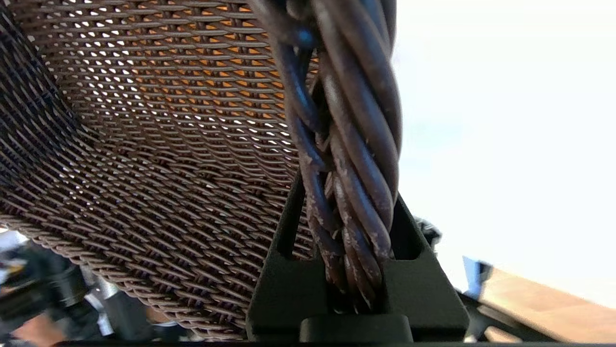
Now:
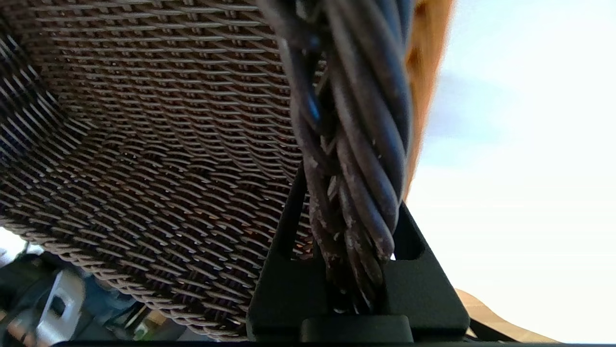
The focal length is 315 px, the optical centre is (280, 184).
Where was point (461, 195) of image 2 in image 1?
[426, 147]
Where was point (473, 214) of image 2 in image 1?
[444, 167]
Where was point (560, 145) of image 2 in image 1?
[497, 82]
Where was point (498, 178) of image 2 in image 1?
[454, 124]
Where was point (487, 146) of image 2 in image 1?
[431, 93]
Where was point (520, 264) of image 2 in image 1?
[514, 225]
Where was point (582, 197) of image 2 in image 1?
[546, 135]
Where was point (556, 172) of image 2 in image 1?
[506, 110]
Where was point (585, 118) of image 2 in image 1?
[504, 52]
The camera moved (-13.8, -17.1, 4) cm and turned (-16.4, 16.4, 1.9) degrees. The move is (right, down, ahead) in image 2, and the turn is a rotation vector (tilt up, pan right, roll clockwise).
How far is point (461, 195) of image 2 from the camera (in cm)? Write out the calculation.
Match in image 1: (426, 147)
Lens distortion: too large to triangulate
Depth by eye ≈ 34.1 cm
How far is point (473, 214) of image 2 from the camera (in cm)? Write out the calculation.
Match in image 1: (444, 167)
Lens distortion: too large to triangulate
Depth by eye ≈ 35.2 cm
